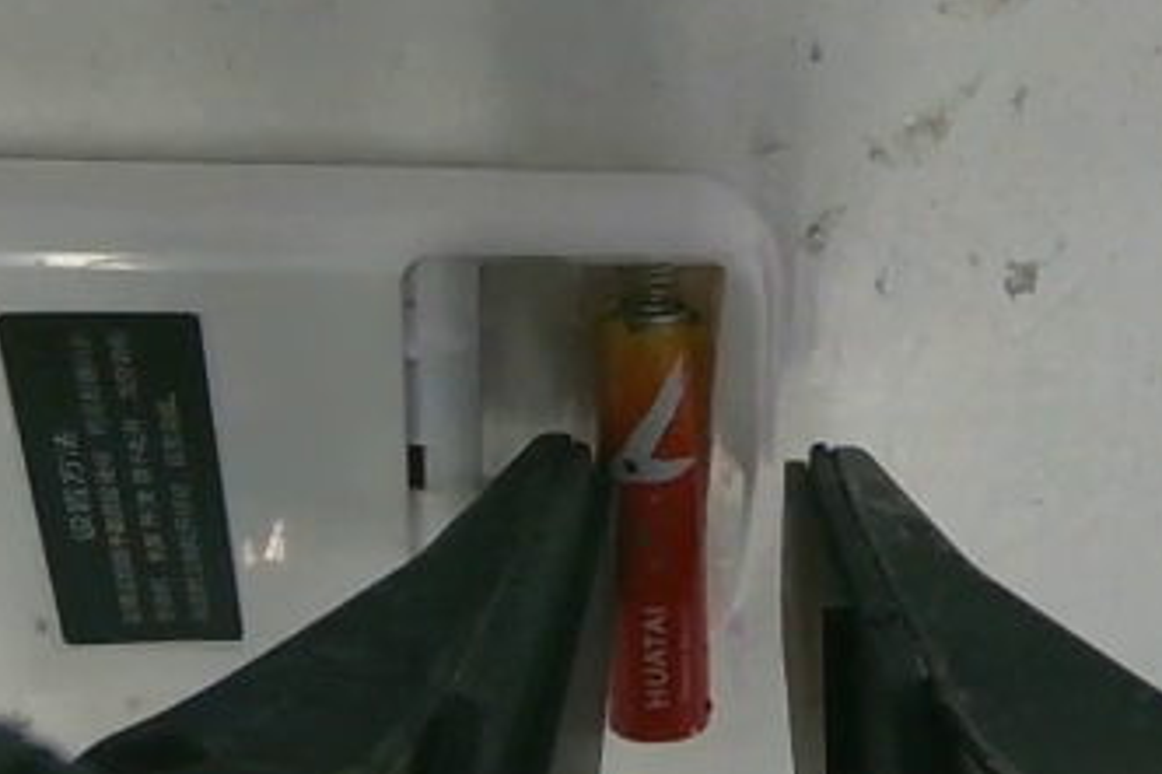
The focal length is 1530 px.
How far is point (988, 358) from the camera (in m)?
0.163
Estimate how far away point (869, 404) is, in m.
0.164
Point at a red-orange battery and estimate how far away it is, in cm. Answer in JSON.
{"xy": [656, 348], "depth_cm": 13.7}
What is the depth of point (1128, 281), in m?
0.160
